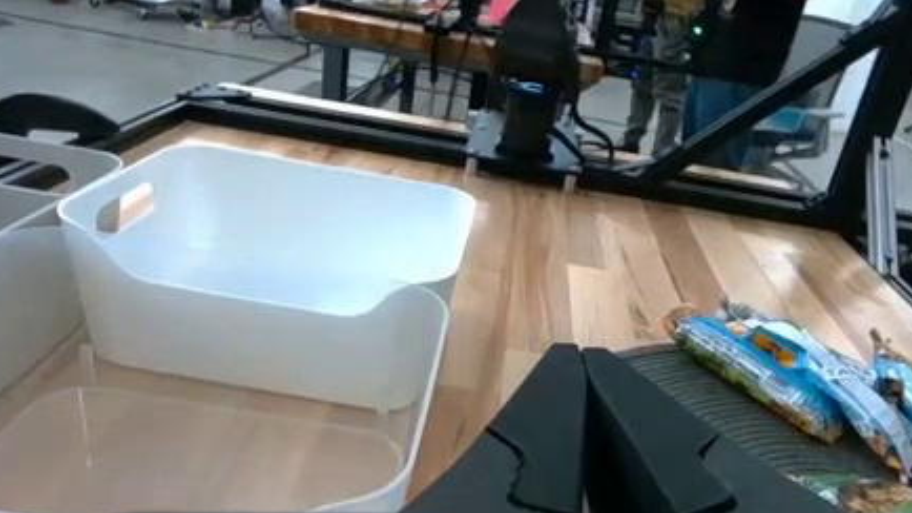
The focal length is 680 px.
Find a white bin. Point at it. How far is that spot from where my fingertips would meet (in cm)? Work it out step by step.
Where the fingertips would meet: pixel (592, 384), depth ≈ 11.0 cm
White bin: pixel (274, 251), depth ≈ 45.5 cm
Forward = object depth - fingertip depth = 45.5 - 11.0 = 34.5 cm
Right of the fingertips ≈ -18.1 cm
Down from the fingertips ≈ -2.9 cm
Total distance = sqrt(forward^2 + right^2 + down^2) = sqrt(34.5^2 + (-18.1)^2 + (-2.9)^2) = 39.1 cm
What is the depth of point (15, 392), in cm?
32.0
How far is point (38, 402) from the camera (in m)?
0.320
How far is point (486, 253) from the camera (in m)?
0.549
